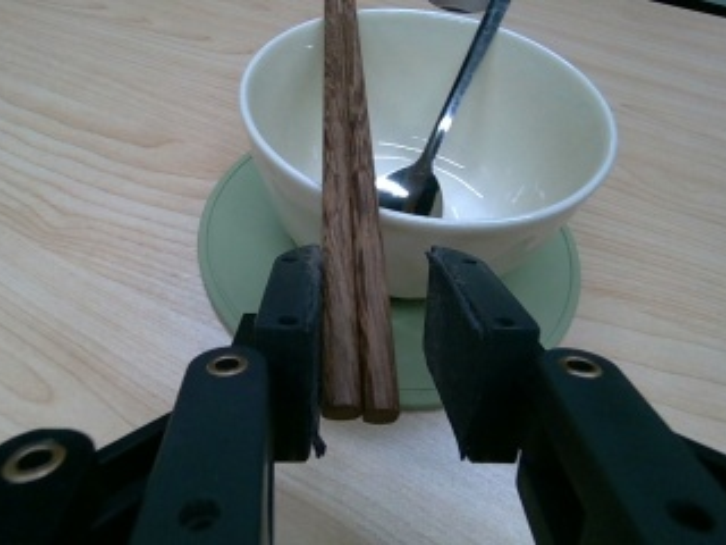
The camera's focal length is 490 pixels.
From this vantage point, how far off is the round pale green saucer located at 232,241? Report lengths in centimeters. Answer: 20.1cm
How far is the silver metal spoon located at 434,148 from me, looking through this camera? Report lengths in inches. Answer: 7.7in
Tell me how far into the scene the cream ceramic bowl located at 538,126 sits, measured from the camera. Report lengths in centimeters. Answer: 19.3cm
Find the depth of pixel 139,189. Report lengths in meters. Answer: 0.221m
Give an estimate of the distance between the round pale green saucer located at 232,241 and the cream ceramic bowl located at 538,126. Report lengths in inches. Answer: 5.1in
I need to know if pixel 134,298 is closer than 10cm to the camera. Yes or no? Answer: no
